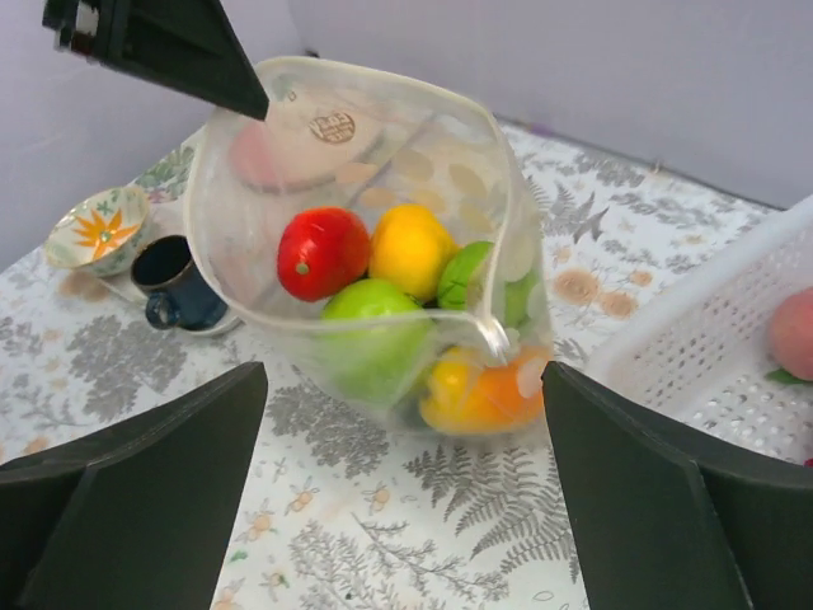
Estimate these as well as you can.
Input: Panning a tight window horizontally from the yellow fruit at (413, 247) toward the peach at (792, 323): is that a pan to the left or right?
Output: right
Input: Suppose someone mistakenly exchanged the positions of the yellow fruit at (413, 247) and the peach. Would the yellow fruit at (413, 247) end up on the right or left of the peach from this camera's view?
Output: right
